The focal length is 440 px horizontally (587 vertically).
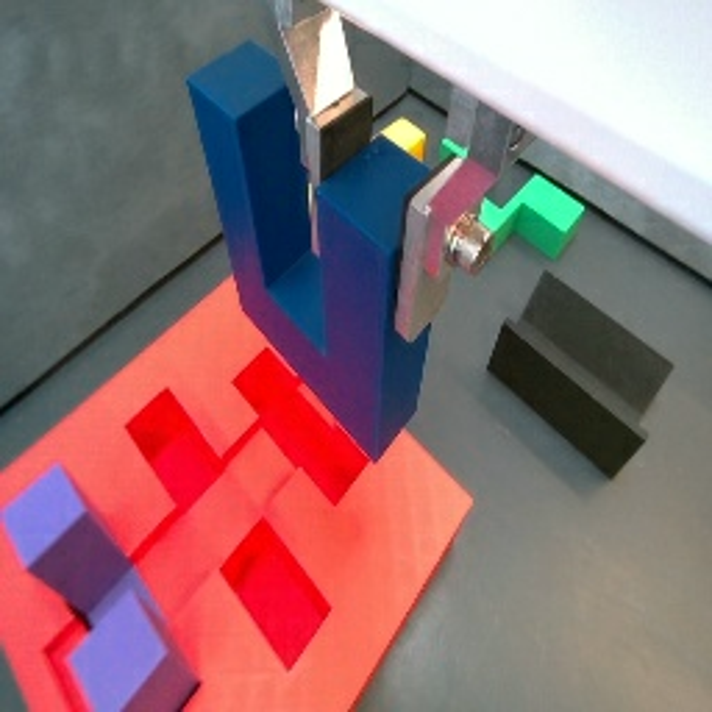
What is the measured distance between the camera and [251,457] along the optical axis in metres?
0.296

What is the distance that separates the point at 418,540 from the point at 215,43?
1.350 feet

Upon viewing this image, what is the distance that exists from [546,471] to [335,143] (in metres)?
0.291

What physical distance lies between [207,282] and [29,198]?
0.151m

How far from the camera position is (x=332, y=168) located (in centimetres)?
14.1

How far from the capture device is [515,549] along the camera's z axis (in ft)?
1.039

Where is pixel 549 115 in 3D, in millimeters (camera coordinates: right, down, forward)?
(32, -29, 68)

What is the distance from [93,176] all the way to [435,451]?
34.7 centimetres

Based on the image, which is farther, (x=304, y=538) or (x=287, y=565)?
(x=287, y=565)

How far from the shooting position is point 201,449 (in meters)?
0.315

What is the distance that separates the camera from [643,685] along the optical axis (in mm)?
279

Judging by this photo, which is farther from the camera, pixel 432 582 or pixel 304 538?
pixel 432 582

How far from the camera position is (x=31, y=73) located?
357mm

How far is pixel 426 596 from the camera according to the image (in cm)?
30.0

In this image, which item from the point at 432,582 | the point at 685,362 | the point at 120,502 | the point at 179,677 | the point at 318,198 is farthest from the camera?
the point at 685,362

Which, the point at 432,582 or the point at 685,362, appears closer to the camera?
the point at 432,582

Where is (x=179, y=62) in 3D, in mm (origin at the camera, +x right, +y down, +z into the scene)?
(-164, -217, 421)

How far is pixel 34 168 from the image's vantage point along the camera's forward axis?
0.359m

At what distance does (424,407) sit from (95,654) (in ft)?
0.861

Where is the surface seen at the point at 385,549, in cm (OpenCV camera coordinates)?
(2.3, 8.6, 26.1)

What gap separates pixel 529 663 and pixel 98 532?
0.879 ft

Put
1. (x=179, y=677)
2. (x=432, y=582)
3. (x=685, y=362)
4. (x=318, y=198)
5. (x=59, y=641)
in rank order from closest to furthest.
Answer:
(x=318, y=198)
(x=179, y=677)
(x=59, y=641)
(x=432, y=582)
(x=685, y=362)

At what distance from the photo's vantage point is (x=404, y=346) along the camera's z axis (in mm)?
167
